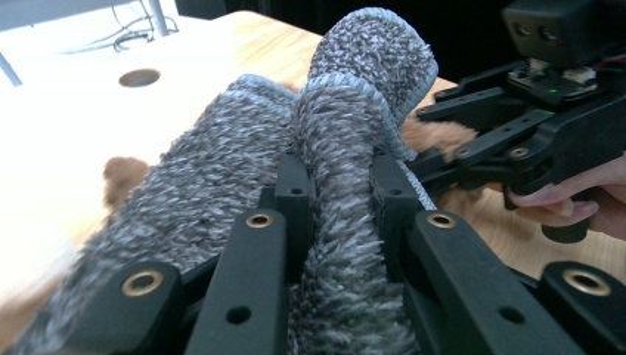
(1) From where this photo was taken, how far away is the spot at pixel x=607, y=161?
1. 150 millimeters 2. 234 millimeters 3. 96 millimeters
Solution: 1
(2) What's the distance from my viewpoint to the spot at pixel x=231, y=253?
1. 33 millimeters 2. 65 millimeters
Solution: 2
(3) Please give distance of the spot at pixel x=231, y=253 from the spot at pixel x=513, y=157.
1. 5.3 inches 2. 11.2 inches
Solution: 1
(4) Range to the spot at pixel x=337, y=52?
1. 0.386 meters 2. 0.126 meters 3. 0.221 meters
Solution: 2
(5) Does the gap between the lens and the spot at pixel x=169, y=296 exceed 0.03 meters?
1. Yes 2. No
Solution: 1
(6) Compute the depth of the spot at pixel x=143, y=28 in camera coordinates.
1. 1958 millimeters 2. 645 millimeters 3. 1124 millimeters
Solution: 1
